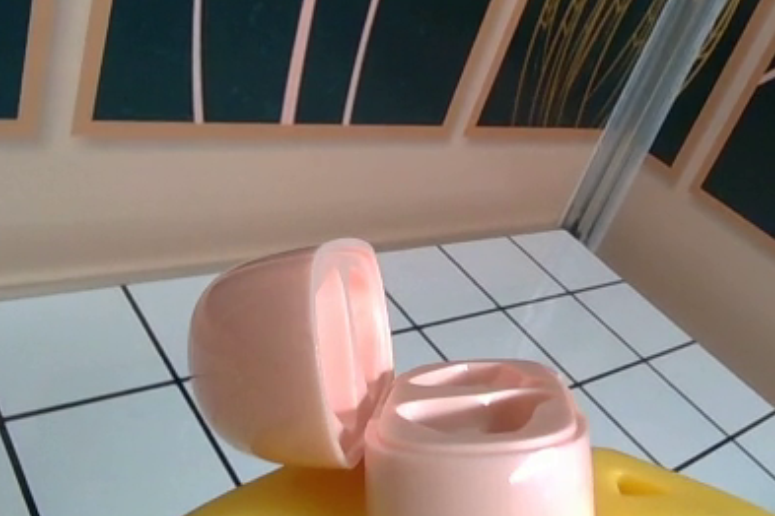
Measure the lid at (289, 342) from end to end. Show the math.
True size ≈ 2.0 cm
Opposite edges: (279, 255), (305, 466)
Apparent size = √((305 − 279)² + (466 − 255)²) = 213 px
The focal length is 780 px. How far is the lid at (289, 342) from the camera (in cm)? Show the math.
Depth = focal length × true size / apparent size = 780 × 2.0 / 213 = 7.3 cm
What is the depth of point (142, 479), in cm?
42.2
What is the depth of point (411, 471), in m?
0.06
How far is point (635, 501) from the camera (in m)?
0.08
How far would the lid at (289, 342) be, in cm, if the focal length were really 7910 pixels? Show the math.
Depth = focal length × true size / apparent size = 7910 × 2.0 / 213 = 74.3 cm
